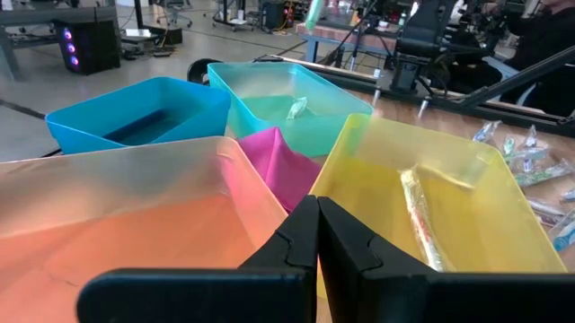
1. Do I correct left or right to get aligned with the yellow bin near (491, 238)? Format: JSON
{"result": "right"}
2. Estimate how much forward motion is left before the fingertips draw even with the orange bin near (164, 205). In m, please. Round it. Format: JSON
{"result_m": 0.20}
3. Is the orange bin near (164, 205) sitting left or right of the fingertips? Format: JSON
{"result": "left"}
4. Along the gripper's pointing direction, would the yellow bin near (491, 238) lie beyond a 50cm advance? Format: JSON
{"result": false}
